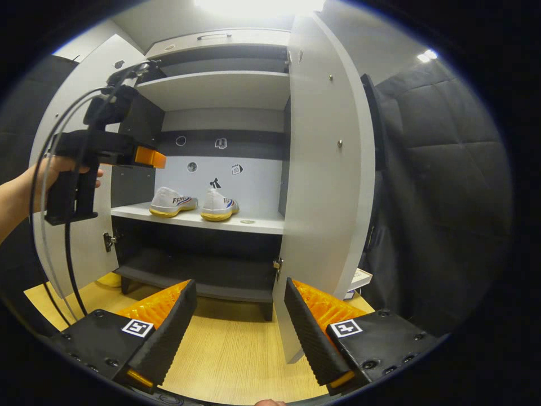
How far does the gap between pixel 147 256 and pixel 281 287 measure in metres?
0.439

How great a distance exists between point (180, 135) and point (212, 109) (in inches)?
6.65

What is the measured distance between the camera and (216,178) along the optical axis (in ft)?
1.995

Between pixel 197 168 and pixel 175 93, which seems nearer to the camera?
pixel 175 93

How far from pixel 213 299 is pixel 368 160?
569 mm

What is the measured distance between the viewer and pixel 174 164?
23.01 inches

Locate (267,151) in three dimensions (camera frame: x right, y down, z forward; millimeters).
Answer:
(-5, -206, 617)

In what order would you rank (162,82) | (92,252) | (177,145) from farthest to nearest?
(177,145)
(162,82)
(92,252)

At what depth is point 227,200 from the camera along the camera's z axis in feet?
1.342

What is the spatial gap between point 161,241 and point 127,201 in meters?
0.246

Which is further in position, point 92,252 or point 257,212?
point 257,212

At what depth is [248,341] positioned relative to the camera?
1.012ft

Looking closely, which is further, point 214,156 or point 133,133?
point 214,156

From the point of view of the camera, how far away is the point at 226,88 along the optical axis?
0.434m

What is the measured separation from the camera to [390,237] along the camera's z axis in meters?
0.805

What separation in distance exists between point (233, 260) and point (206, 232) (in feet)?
0.520

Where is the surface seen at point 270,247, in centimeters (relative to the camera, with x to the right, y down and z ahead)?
(0.2, 18.5, 63.8)

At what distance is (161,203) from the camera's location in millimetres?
339

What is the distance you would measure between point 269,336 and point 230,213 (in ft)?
1.221

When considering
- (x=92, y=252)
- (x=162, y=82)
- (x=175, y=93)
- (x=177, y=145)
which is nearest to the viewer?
(x=92, y=252)

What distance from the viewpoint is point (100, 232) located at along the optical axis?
11.35 inches

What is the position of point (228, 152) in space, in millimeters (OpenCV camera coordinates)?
(-144, -204, 602)

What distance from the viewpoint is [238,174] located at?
2.018 ft
